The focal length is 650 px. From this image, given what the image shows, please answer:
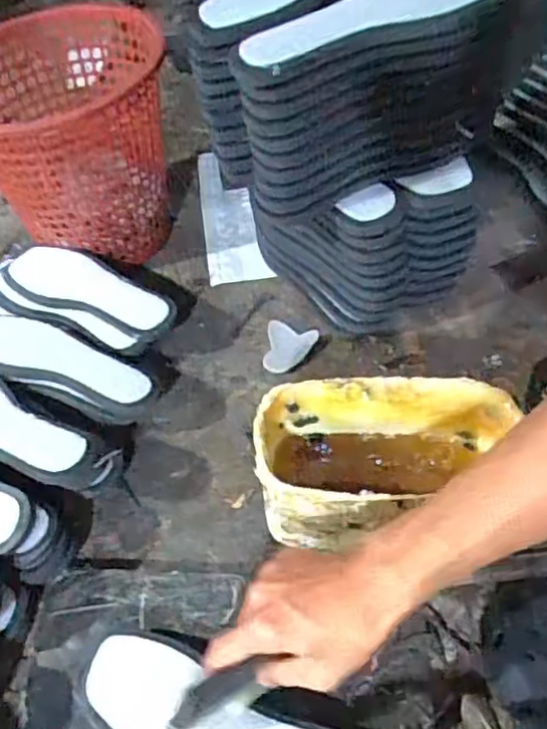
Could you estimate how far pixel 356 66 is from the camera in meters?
0.571

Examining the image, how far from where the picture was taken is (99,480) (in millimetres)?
615

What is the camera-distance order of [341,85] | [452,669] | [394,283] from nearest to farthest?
[452,669] → [341,85] → [394,283]

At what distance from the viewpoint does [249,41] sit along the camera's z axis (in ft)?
1.812

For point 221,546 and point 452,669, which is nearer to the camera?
point 452,669

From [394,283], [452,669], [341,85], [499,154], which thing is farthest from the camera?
[499,154]

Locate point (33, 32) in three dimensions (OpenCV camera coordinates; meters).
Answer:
(-0.317, -0.432, 0.868)

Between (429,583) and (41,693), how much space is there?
13.33 inches

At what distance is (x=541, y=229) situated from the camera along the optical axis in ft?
2.732

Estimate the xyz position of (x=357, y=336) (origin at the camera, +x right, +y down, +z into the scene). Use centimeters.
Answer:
(9.1, -2.8, 73.7)

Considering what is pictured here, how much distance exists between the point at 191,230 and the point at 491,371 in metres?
0.430

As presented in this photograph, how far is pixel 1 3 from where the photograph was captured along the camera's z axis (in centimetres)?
145.8

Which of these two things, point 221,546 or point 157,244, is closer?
point 221,546

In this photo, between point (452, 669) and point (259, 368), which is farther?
point (259, 368)

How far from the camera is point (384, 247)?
671 millimetres

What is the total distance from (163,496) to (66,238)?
35.3 cm

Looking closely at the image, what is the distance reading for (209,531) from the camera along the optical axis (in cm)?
60.5

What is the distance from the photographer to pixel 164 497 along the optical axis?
0.626 m

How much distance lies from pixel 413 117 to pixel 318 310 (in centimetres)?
22.4

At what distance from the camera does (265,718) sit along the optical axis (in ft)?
1.519

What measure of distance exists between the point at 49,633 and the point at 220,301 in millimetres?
426

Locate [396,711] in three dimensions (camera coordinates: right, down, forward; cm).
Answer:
(9.6, 27.3, 49.9)

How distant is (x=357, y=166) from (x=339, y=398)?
0.235 meters
